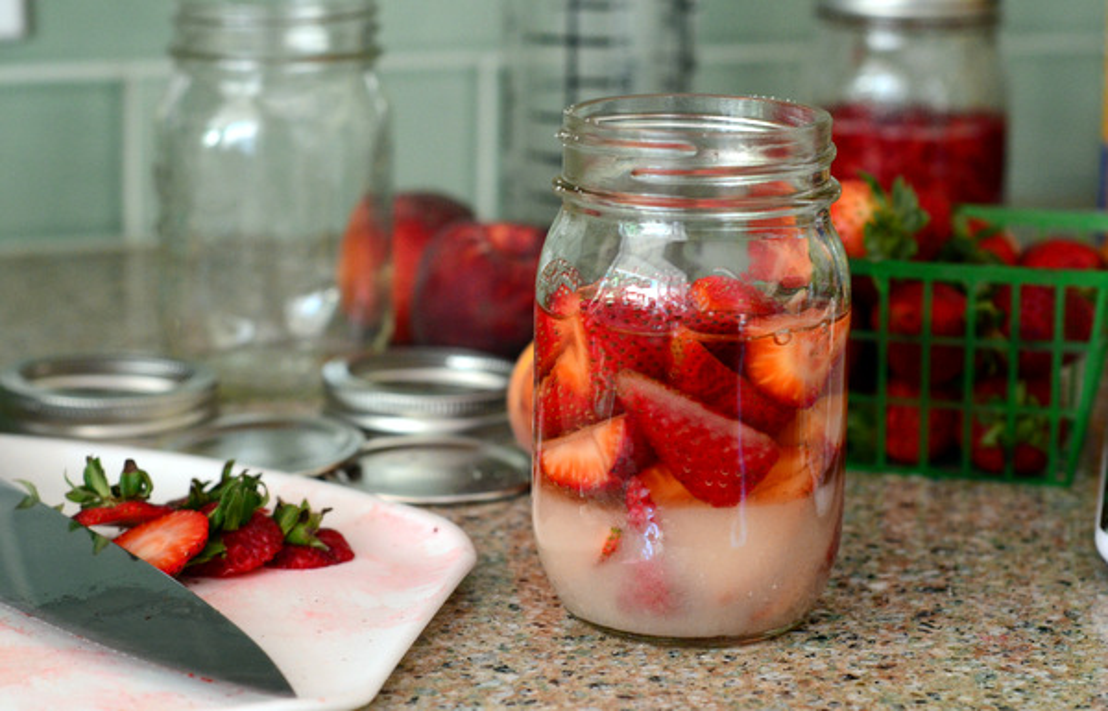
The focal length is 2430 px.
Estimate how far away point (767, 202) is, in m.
0.605
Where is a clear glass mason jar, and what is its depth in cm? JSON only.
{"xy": [691, 368], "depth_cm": 59.3}
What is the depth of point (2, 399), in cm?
77.5
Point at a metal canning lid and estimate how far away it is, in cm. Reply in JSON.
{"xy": [274, 442], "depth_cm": 76.8}
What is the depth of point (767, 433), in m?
0.598
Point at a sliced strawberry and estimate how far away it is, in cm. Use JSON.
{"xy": [697, 440], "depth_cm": 59.2}
